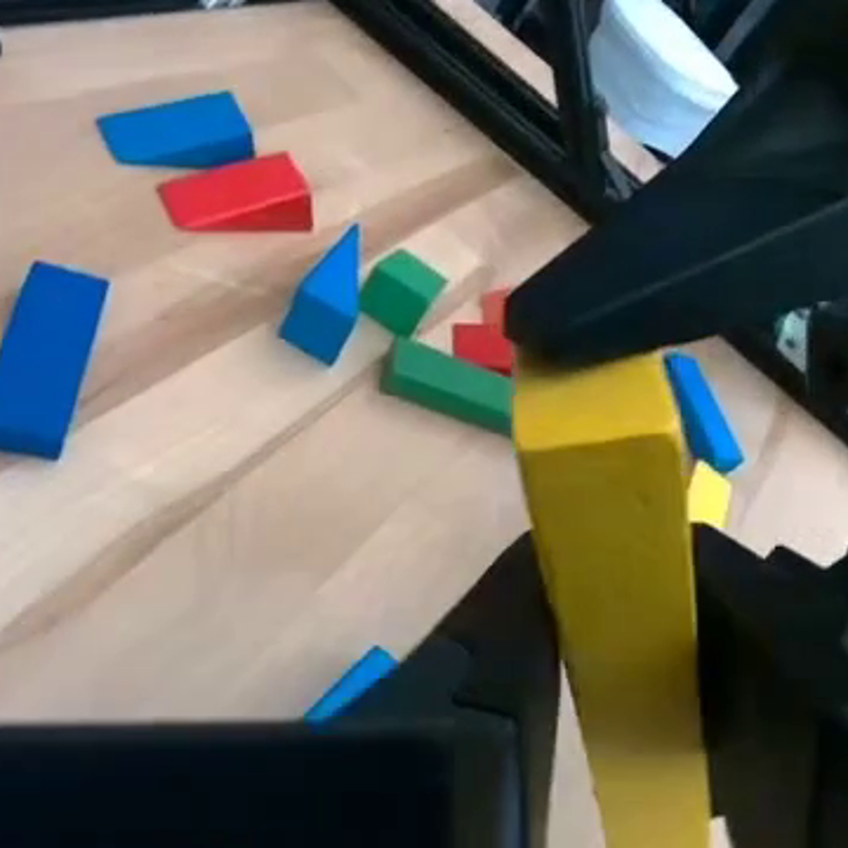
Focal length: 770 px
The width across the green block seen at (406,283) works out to 3.0 cm.
